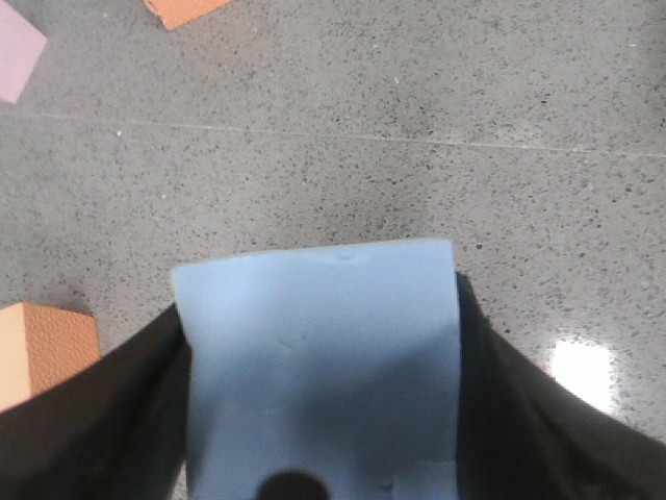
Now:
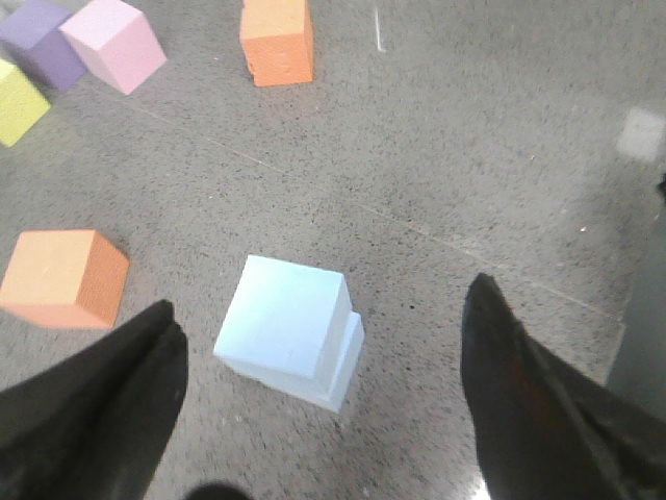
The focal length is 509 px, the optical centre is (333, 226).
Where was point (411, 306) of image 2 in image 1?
[478, 246]
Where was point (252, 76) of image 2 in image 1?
[159, 19]
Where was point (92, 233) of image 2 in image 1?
[20, 308]
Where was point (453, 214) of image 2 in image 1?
[485, 102]
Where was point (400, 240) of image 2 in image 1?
[428, 163]
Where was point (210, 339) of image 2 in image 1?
hidden
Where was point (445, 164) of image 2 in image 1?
[450, 40]
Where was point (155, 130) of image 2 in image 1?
[64, 136]
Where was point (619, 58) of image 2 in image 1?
out of view
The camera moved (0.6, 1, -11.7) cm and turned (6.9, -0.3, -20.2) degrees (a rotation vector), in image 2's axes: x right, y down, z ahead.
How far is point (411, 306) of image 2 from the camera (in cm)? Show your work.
Same point in image 1: (478, 246)
Lens distortion: small
Corrected for the turn = (478, 246) rotated by (-6.9, 0.3, 20.2) degrees = (456, 357)
Shift in y = 357 - 306 = 51 px
Pixels from centre = 357 - 226 = 131 px
Depth = (focal length × move down - pixels from centre × move ahead) / shift = (509 × 1 - 131 × (-11.7)) / 51 = (509 - (-1532.7)) / 51 = 2041.7 / 51 = 40.0 cm
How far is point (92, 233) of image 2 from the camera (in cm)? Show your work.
Same point in image 1: (20, 308)
Lens distortion: small
Corrected for the turn = (20, 308) rotated by (-6.9, 0.3, 20.2) degrees = (0, 255)
Shift in x = 0 - 92 = -92 px
Pixels from centre = 0 - 333 = -333 px
Depth = (focal length × move right - pixels from centre × move ahead) / shift = (509 × 0.6 - (-333) × (-11.7)) / (-92) = (305.4 - 3896.1) / (-92) = -3590.7 / (-92) = 39.0 cm
